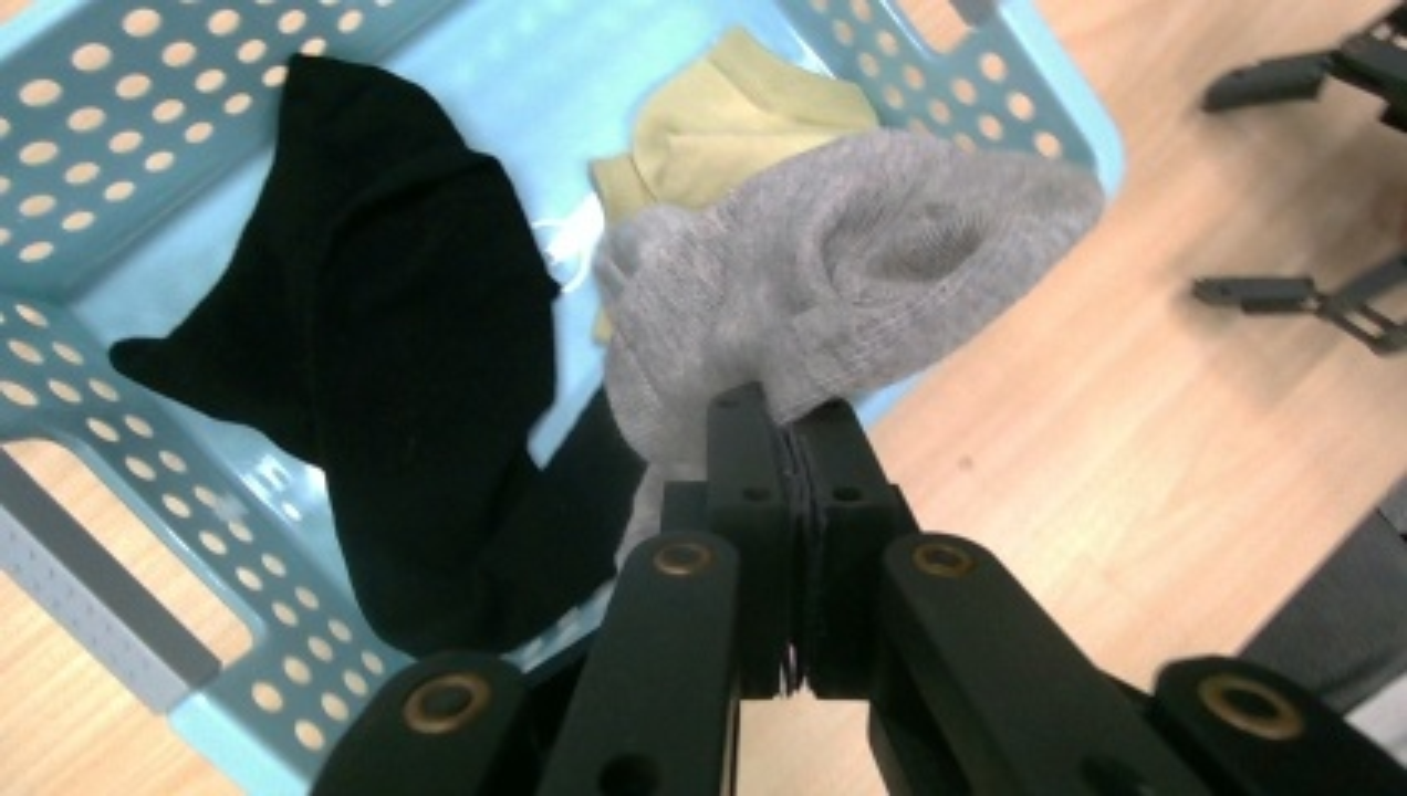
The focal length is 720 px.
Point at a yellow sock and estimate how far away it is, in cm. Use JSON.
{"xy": [731, 127], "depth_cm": 26.7}
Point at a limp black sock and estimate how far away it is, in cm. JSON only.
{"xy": [399, 383], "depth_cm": 24.3}
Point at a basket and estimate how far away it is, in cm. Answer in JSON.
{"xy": [101, 114], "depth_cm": 20.0}
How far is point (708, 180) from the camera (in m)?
0.26
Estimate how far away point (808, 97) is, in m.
0.27
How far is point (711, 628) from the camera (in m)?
0.06
